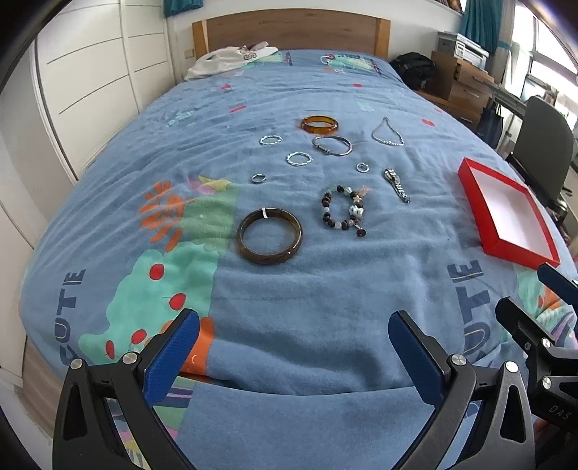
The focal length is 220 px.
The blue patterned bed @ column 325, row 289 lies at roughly 0.208 m from the camera.
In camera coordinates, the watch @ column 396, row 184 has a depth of 0.299 m.
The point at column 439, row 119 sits 0.556 m from the camera.
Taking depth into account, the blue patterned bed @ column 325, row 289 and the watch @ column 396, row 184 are 0.203 m apart.
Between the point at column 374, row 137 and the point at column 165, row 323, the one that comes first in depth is the point at column 165, row 323.
